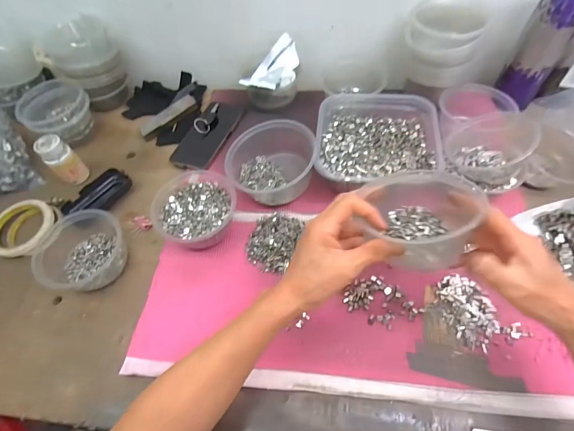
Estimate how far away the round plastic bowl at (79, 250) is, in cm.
47.3
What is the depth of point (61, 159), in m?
0.536
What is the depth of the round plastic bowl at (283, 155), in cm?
51.0
